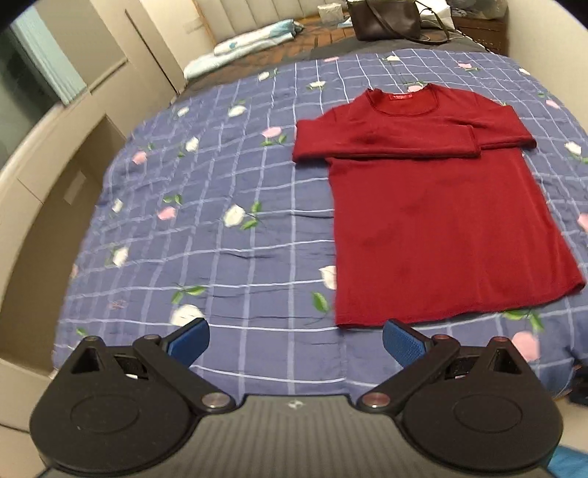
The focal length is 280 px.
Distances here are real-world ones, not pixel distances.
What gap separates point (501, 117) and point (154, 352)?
67.6 centimetres

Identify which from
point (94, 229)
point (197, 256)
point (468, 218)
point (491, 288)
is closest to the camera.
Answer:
point (491, 288)

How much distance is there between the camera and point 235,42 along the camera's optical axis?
1.13 meters

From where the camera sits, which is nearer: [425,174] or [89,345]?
[89,345]

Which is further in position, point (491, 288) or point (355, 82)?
point (355, 82)

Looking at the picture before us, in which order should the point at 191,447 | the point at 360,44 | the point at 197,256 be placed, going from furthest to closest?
the point at 360,44
the point at 197,256
the point at 191,447

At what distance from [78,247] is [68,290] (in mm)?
1158

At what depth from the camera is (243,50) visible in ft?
3.65

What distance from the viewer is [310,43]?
994mm

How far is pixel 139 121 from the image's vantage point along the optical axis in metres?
1.39

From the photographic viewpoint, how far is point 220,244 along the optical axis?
1.531 ft

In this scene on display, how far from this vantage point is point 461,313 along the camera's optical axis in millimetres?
288

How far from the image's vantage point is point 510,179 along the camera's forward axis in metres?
0.34

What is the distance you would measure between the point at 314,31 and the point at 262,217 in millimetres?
1322

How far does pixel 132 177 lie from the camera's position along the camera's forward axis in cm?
71.7

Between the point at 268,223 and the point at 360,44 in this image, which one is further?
the point at 360,44

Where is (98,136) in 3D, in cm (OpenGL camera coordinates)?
(-120.4, 72.1, -122.0)

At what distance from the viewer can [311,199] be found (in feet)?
1.50

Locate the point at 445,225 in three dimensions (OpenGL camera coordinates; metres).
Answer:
(0.212, 0.043, -0.346)

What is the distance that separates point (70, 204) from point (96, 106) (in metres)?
0.69

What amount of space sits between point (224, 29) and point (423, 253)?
6.343 feet

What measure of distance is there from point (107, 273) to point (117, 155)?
48.3cm

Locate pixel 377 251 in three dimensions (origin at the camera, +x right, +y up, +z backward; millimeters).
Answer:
(110, 5, -360)
